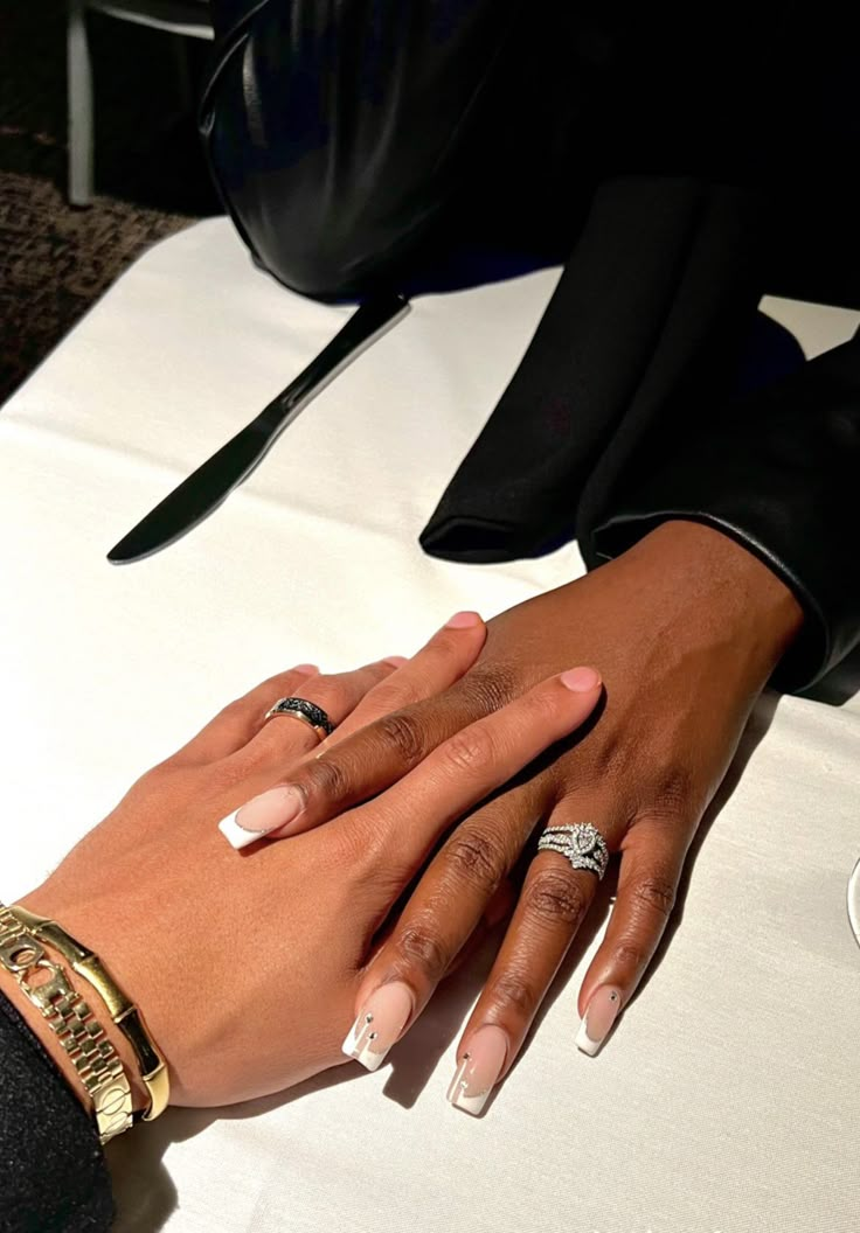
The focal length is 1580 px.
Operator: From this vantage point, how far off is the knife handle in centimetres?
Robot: 71.3 centimeters
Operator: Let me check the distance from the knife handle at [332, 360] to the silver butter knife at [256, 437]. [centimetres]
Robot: 5.9 centimeters
